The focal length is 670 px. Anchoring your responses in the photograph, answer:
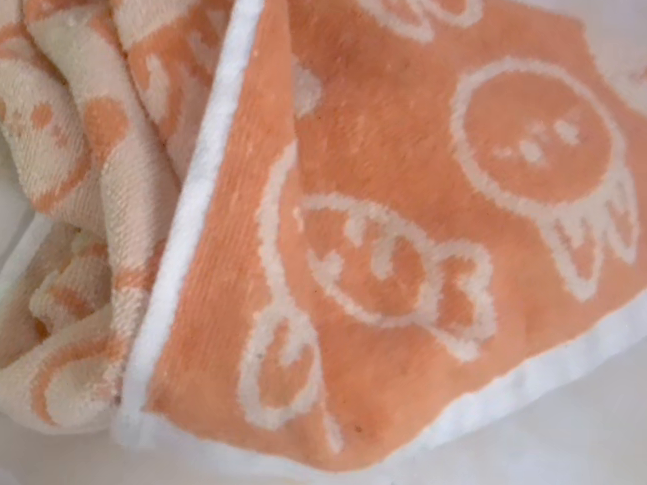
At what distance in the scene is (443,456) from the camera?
218 millimetres

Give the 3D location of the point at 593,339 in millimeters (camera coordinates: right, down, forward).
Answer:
(70, 26, 220)

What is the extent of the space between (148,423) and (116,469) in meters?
0.057

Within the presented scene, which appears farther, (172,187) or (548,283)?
(548,283)

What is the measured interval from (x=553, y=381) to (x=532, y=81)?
79 millimetres

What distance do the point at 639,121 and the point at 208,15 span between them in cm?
12.6

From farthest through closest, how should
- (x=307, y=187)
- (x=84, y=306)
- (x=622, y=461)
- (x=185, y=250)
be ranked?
(x=622, y=461)
(x=307, y=187)
(x=84, y=306)
(x=185, y=250)

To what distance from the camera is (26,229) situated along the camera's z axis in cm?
19.3

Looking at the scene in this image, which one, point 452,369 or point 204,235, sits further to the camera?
point 452,369

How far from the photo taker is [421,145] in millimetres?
202

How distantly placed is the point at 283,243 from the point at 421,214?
56 millimetres

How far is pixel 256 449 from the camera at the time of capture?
0.149 metres

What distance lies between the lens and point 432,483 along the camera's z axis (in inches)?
8.46

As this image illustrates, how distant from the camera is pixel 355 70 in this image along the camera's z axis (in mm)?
205

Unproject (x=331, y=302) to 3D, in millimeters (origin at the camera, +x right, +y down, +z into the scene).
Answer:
(1, 15, 187)

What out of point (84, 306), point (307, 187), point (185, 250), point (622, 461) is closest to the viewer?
point (185, 250)

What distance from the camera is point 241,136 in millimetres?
152

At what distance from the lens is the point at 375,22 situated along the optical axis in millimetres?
207

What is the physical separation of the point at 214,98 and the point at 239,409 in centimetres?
6.4

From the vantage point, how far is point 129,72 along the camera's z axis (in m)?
0.166

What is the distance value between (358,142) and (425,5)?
4.3 centimetres

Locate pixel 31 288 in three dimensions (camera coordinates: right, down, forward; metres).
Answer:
(-0.084, 0.012, 0.183)

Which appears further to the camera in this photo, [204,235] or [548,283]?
[548,283]
